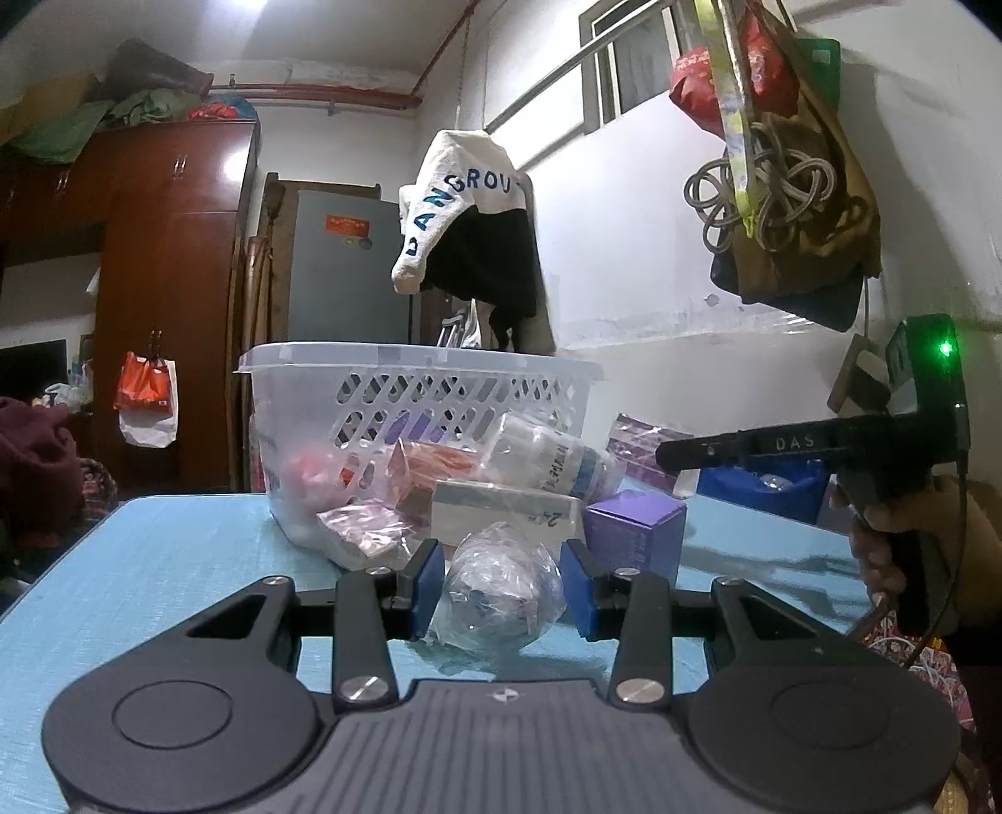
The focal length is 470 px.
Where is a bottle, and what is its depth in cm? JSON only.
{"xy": [552, 461], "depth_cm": 23.7}
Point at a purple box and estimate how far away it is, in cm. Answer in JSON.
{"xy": [633, 526], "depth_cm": 20.4}
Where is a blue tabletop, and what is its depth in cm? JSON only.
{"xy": [157, 564], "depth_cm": 22.1}
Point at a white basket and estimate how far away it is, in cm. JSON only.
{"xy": [414, 401], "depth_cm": 29.2}
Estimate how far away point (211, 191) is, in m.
1.817
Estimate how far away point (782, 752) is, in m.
0.040
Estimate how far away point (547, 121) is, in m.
1.358
